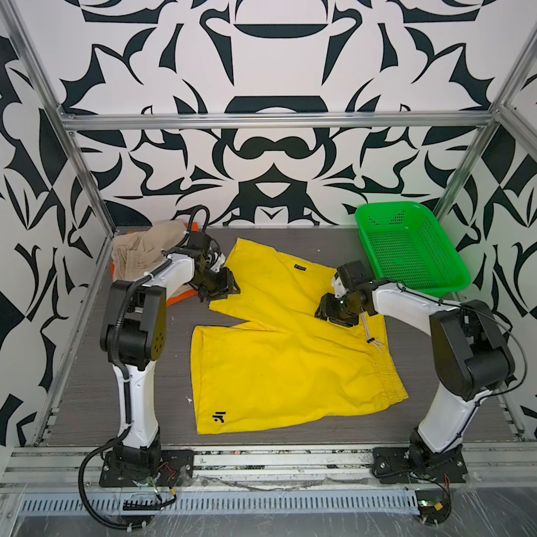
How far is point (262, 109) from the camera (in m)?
0.951
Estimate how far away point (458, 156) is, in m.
1.071
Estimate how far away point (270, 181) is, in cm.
114.3
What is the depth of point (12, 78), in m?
0.805
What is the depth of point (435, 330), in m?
0.522
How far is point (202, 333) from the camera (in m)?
0.942
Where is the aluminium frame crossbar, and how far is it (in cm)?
(205, 120), 96.4 cm
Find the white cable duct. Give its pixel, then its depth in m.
(360, 500), 0.718 m
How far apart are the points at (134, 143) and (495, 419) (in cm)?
123.0
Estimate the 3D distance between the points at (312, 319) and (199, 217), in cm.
56.7
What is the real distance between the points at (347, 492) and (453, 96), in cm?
102.6
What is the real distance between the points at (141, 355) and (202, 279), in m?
0.335
